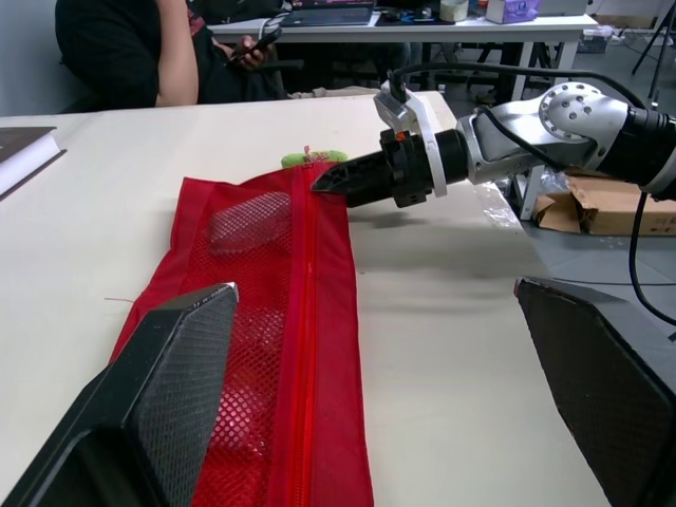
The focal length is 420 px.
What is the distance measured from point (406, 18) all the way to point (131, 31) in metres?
0.838

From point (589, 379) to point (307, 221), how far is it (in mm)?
290

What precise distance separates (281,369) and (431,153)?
207mm

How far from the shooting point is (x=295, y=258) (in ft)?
1.072

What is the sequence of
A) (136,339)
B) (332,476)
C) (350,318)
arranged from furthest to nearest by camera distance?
(350,318)
(332,476)
(136,339)

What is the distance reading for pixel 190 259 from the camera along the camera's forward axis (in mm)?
347

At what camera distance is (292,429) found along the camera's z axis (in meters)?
0.224

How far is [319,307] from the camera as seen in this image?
0.961 feet

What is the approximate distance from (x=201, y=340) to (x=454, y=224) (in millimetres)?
343

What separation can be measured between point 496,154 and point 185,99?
0.779 meters

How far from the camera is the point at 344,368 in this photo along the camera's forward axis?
26.3 cm

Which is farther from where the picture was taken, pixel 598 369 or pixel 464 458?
pixel 464 458

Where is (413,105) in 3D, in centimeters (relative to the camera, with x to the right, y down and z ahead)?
(6.2, -12.6, 34.8)

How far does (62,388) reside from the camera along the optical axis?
0.269 m

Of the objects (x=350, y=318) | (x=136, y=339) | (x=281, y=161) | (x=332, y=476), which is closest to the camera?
(x=136, y=339)

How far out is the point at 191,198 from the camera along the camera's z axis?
0.411m

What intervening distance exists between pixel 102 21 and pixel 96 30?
2.2cm

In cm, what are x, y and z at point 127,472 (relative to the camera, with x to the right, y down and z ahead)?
(-3.1, 3.1, 5.9)

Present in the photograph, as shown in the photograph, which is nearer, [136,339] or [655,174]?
[136,339]

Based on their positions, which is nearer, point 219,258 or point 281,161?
point 219,258

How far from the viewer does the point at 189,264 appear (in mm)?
343

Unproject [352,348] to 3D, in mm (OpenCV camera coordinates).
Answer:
(8, 63, 278)

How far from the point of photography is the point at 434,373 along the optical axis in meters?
0.269
